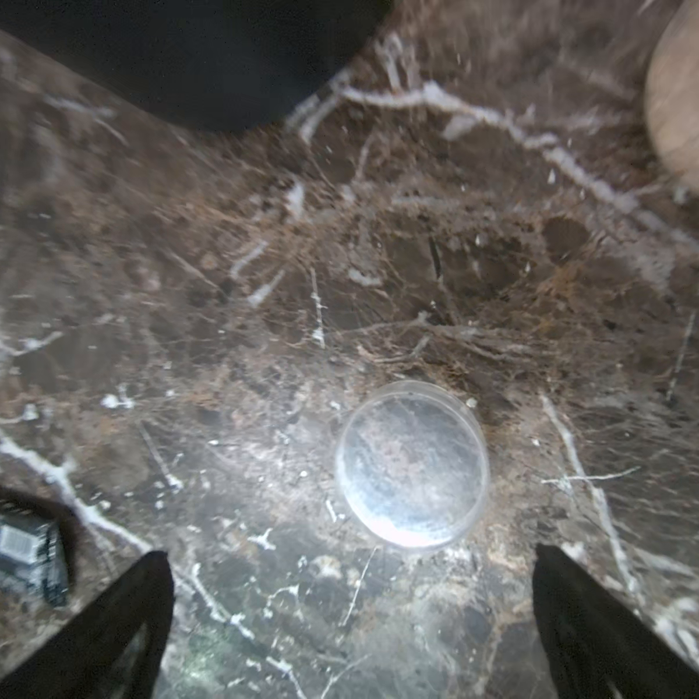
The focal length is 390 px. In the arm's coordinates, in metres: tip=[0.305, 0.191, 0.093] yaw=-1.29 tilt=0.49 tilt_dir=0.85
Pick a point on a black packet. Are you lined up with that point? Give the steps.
Black packet: pixel (10, 542)
Where the gripper would land: (405, 457)
Gap right in the picture ~ -0.231 m
Gap up in the picture ~ -0.065 m
Picture right, in the arm's axes = (cos(yaw), sin(yaw)) = (cos(-1.29), sin(-1.29)) = (0.277, -0.961)
Picture up, in the arm's axes = (-sin(yaw), cos(yaw)) = (0.961, 0.277)
Move = gap right * picture right + gap up * picture up = -0.231 * (0.277, -0.961) + (-0.065) * (0.961, 0.277) = (-0.126, 0.204) m
Goal = tip + move = (0.305, 0.191) + (-0.126, 0.204) = (0.179, 0.395) m
Distance to move = sqrt((-0.126)**2 + 0.204**2) = 0.240 m
Lined up (within 0.02 m)? 0.240 >= 0.02, so no
